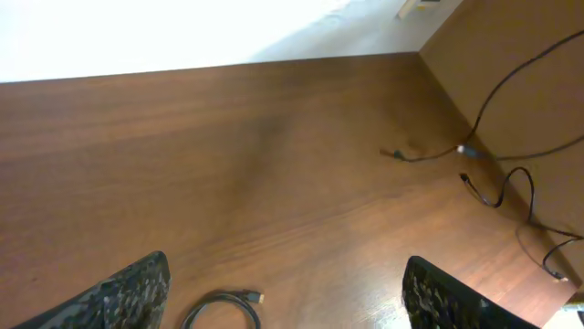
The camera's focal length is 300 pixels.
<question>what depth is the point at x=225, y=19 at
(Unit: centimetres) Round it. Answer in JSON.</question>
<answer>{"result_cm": 58}</answer>
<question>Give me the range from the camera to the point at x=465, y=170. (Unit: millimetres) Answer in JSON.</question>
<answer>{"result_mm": 812}</answer>
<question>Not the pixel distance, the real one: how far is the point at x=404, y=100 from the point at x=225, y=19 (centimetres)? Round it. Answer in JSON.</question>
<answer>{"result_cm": 55}</answer>
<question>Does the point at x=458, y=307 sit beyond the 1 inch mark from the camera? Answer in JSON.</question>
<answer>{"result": true}</answer>
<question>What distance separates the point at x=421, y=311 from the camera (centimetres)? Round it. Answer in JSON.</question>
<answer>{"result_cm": 9}</answer>
